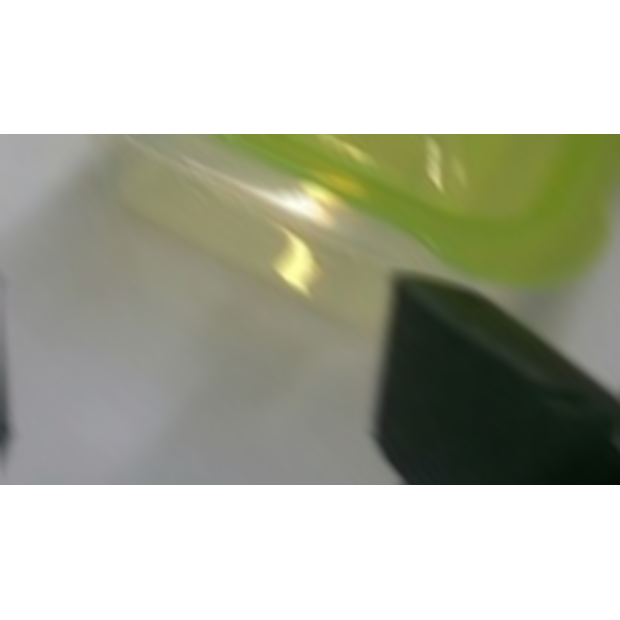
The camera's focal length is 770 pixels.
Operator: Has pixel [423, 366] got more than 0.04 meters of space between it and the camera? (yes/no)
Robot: yes
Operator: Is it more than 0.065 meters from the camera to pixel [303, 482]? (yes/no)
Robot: yes
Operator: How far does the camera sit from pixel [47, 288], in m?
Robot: 0.164
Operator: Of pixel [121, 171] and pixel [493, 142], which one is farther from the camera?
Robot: pixel [493, 142]
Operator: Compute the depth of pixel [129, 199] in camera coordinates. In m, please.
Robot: 0.183
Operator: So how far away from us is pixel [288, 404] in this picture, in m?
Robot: 0.162
